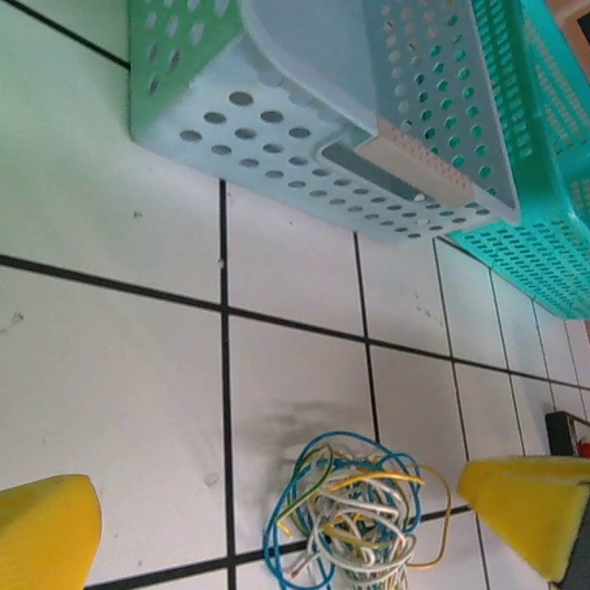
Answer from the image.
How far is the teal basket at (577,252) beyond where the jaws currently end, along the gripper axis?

Around 0.310 meters forward.

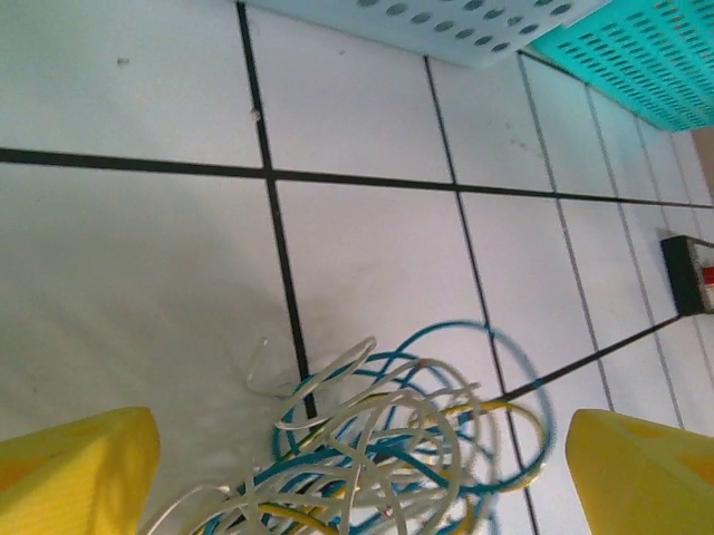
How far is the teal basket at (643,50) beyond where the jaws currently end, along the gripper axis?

Around 0.253 meters forward.

